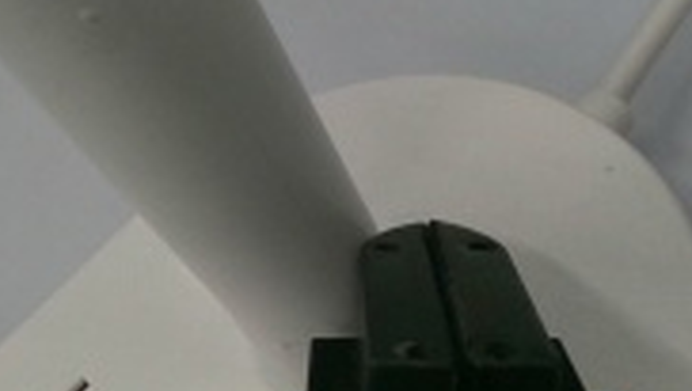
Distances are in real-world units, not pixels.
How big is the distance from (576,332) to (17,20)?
0.078m

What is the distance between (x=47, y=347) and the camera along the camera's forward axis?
0.137 metres

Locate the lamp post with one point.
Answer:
(112, 24)

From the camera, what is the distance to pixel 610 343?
106 millimetres

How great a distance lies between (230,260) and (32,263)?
13.0 cm

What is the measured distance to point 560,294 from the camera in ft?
0.369

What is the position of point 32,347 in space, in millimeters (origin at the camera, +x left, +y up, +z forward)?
(53, -26, 138)

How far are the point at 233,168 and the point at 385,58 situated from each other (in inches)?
4.71

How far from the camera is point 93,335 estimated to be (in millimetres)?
135

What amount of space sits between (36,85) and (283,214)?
26mm

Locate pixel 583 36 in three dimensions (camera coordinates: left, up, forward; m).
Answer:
(-0.051, 0.034, 0.178)

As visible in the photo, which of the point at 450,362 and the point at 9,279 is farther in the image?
the point at 9,279

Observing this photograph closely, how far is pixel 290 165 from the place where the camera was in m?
0.082

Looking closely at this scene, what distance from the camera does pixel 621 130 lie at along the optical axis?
0.152 m

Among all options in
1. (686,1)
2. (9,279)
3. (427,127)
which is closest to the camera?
(427,127)

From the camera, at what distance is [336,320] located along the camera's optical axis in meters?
0.088

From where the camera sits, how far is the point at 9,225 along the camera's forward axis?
20.5cm

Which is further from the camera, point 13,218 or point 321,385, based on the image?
point 13,218
